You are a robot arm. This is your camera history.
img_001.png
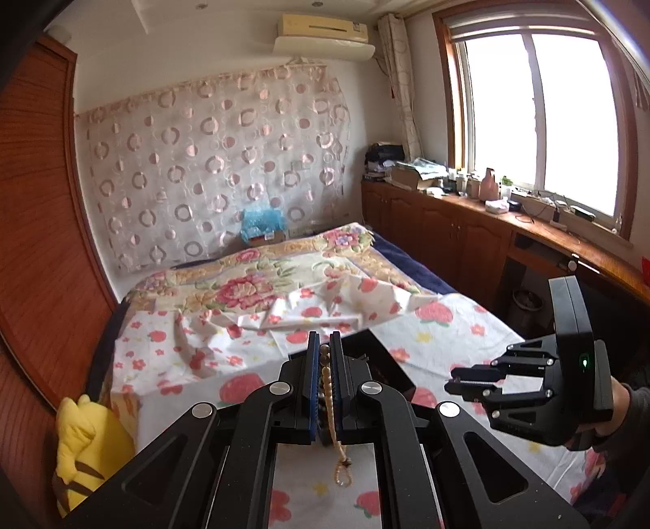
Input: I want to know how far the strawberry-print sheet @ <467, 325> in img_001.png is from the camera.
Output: 42.0 cm
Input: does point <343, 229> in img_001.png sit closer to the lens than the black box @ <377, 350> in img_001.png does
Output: No
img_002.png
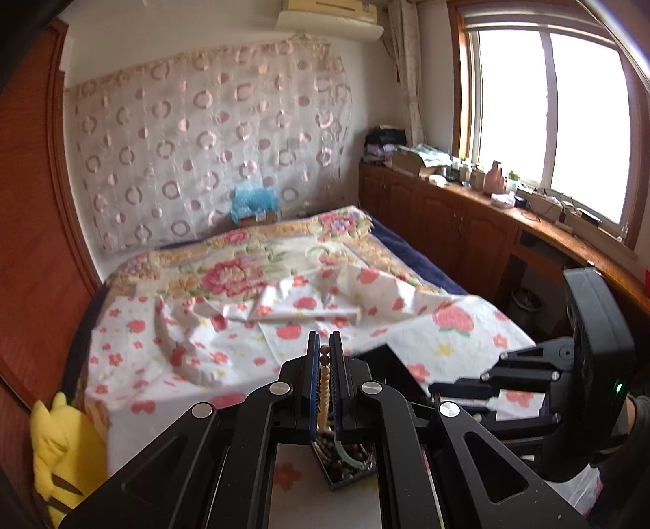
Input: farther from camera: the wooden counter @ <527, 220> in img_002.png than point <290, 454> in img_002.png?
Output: Yes
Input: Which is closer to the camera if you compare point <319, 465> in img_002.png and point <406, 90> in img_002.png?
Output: Point <319, 465> in img_002.png
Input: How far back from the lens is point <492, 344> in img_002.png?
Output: 33.5 cm
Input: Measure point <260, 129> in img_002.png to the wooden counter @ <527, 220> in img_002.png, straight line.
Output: 188.6 cm
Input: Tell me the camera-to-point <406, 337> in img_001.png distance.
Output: 41.9 cm
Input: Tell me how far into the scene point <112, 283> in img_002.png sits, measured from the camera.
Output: 84.6 cm
